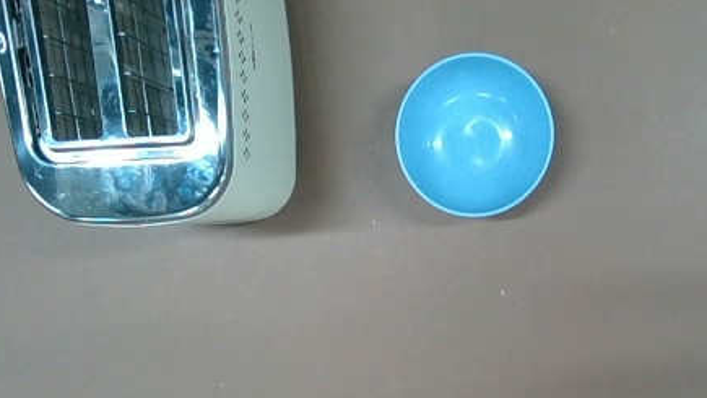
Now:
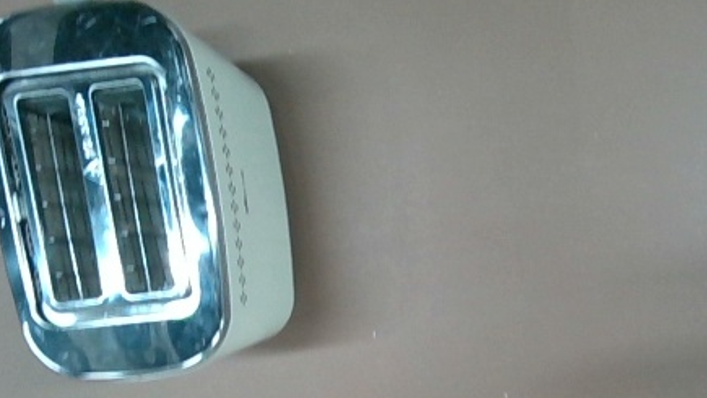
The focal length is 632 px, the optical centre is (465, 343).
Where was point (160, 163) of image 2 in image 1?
[168, 1]
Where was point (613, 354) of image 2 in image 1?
[612, 259]
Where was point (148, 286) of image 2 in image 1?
[149, 131]
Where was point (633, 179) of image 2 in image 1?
[645, 80]
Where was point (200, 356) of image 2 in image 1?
[199, 208]
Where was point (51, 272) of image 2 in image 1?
[49, 108]
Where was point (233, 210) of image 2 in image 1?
[240, 60]
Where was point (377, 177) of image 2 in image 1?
[387, 60]
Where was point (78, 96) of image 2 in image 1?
out of view
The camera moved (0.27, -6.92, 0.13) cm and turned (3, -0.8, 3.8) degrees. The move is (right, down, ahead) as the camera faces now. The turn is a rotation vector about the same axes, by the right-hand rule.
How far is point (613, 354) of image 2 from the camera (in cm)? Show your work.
Same point in image 1: (612, 259)
Lens distortion: small
With the camera's turn undone = (612, 259) rotated by (-3, 0.8, -3.8) degrees = (616, 282)
Shift in y = 282 - 354 = -72 px
Pixels from centre = 282 - 343 = -61 px
Depth = (focal length * move down - pixels from centre * move ahead) / shift = (632 * (-6.92) - (-61) * 0.13) / (-72) = (-4373.44 - (-7.93)) / (-72) = -4365.51 / (-72) = 60.6 cm
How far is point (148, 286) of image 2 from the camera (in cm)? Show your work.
Same point in image 1: (149, 131)
Lens distortion: small
With the camera's turn undone = (149, 131) rotated by (-3, 0.8, -3.8) degrees = (153, 189)
Shift in y = 189 - 286 = -97 px
Pixels from centre = 189 - 343 = -154 px
Depth = (focal length * move down - pixels from centre * move ahead) / shift = (632 * (-6.92) - (-154) * 0.13) / (-97) = (-4373.44 - (-20.02)) / (-97) = -4353.42 / (-97) = 44.9 cm
